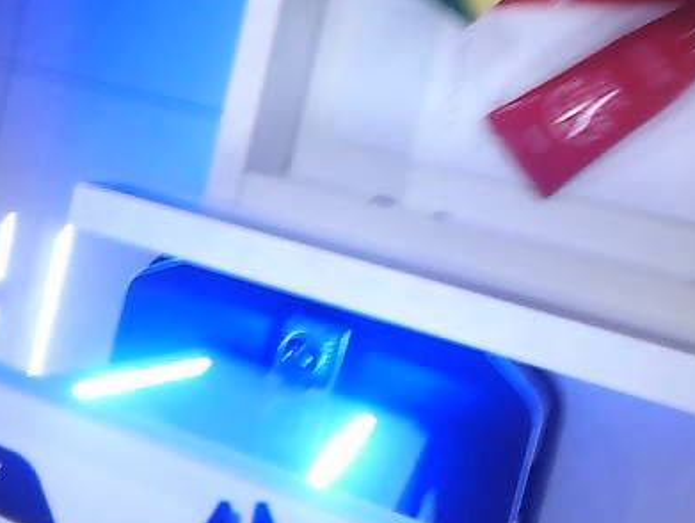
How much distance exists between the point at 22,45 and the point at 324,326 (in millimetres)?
656

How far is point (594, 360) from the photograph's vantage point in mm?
301

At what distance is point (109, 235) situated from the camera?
35.1cm

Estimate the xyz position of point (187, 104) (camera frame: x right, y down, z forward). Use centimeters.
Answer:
(-22.7, -22.3, 112.3)

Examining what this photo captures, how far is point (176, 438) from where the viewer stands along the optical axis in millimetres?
330

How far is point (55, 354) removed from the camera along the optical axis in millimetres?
1209

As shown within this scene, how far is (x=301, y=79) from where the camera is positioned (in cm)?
45.2

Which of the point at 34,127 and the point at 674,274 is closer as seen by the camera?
the point at 674,274

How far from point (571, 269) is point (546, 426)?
0.58 metres

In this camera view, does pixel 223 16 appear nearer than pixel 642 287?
No

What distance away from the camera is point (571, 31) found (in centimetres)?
42.5

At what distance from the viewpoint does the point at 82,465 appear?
32.3 centimetres

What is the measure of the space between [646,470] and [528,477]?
0.14 metres

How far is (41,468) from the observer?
0.33 metres

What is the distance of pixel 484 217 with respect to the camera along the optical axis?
44.4 cm

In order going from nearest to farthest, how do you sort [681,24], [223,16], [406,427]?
[681,24], [406,427], [223,16]

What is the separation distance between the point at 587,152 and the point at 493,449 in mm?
589

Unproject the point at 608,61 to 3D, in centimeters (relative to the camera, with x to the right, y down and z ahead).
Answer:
(13.1, -10.0, 40.4)

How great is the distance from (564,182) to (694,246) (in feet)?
0.23

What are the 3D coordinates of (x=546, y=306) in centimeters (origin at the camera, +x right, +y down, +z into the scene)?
(7.7, 1.7, 31.8)

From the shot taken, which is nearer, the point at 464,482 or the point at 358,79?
the point at 358,79

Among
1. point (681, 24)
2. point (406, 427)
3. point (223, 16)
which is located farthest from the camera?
point (223, 16)

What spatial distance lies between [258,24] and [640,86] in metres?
0.19
